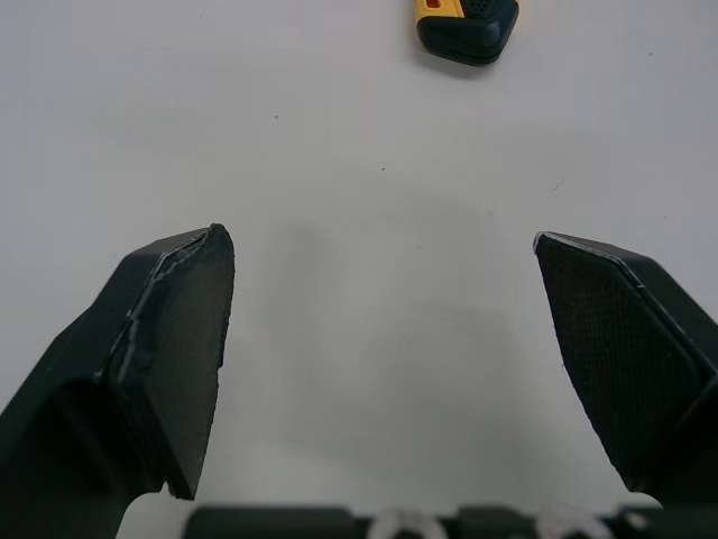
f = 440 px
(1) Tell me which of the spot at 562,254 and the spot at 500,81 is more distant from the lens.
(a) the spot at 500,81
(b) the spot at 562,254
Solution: a
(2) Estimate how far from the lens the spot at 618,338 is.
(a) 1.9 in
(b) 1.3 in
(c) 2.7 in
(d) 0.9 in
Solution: c
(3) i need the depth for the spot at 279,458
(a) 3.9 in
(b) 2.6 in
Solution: a
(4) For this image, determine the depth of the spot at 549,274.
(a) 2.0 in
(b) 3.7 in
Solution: b
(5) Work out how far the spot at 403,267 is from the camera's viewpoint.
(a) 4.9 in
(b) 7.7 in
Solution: a
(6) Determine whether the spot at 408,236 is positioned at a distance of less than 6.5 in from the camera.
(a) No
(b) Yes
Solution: b
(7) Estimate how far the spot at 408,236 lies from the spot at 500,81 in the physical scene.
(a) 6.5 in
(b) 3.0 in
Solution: b
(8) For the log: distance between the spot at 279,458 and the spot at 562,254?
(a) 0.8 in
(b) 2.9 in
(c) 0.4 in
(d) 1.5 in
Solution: b
